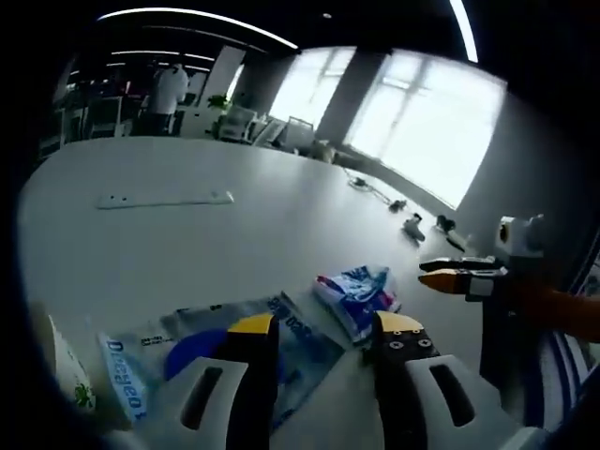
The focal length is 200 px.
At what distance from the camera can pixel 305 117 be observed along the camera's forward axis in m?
3.11

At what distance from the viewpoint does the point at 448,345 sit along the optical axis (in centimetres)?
25.7

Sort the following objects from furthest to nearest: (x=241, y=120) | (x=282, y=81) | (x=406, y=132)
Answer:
(x=282, y=81), (x=241, y=120), (x=406, y=132)

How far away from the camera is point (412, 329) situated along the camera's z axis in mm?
84

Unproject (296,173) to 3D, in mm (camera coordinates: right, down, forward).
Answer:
(-92, -222, 751)

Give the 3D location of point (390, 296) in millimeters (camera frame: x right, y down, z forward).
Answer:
(117, 109, 305)

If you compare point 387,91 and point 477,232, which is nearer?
point 477,232

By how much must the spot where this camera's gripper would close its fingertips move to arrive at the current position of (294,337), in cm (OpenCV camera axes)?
(-2.3, 5.7, 5.5)

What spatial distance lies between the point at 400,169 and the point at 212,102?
3059 millimetres

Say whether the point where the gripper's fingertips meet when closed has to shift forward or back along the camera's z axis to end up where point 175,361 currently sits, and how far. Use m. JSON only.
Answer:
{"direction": "back", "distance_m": 0.021}

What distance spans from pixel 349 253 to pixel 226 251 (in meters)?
0.24

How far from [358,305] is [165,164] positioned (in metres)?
0.56

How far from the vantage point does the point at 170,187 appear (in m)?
0.32

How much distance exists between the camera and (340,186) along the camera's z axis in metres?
0.87

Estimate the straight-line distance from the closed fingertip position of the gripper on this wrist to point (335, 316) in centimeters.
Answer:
13.5

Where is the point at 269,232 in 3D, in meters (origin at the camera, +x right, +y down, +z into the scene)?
(-0.090, 0.002, 0.346)

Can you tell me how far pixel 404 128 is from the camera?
202.7cm

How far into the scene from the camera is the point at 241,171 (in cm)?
55.1

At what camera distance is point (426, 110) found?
5.887ft

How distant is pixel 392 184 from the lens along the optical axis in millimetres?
2194

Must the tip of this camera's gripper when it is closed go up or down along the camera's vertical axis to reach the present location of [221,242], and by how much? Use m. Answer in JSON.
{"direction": "up", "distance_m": 0.034}

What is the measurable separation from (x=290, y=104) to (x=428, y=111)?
2.67 metres

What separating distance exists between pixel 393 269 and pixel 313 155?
1939 mm

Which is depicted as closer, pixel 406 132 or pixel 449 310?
pixel 449 310

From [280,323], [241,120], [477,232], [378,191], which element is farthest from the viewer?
[241,120]

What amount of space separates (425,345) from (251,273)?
0.23 meters

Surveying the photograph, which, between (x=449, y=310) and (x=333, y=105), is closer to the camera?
(x=449, y=310)
